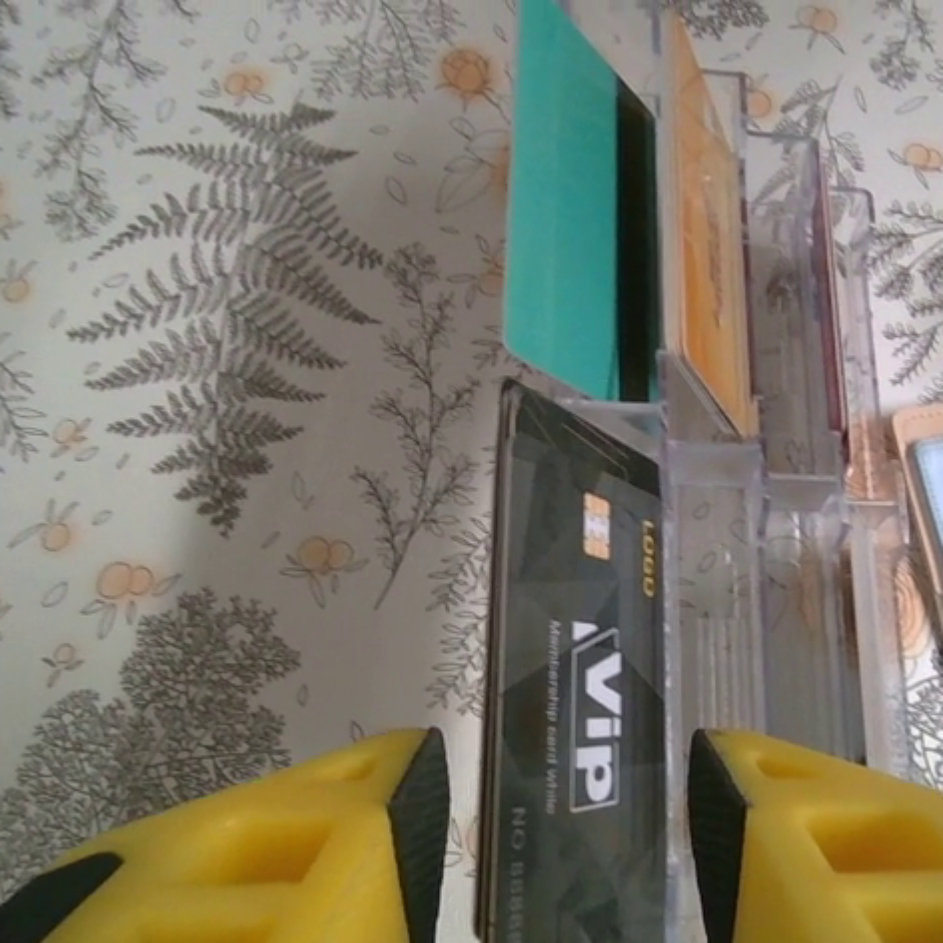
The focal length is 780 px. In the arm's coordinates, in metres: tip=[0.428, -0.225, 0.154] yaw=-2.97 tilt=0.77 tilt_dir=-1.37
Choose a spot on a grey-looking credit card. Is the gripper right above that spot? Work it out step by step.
Grey-looking credit card: pixel (572, 870)
Spot straight below the gripper: (573, 759)
Error right in the picture ~ 0.000 m
Error up in the picture ~ -0.016 m
Picture right, in the arm's axes = (cos(yaw), sin(yaw)) = (cos(-2.97), sin(-2.97)) = (-0.985, -0.171)
Picture up, in the arm's axes = (-sin(yaw), cos(yaw)) = (0.171, -0.985)
Move = error right * picture right + error up * picture up = 0.000 * (-0.985, -0.171) + (-0.016) * (0.171, -0.985) = (-0.003, 0.016) m
Goal = tip + move = (0.428, -0.225) + (-0.003, 0.016) = (0.425, -0.209) m
Distance to move = sqrt((-0.003)**2 + 0.016**2) = 0.016 m
Lined up (within 0.02 m)? 0.016 < 0.02, so yes
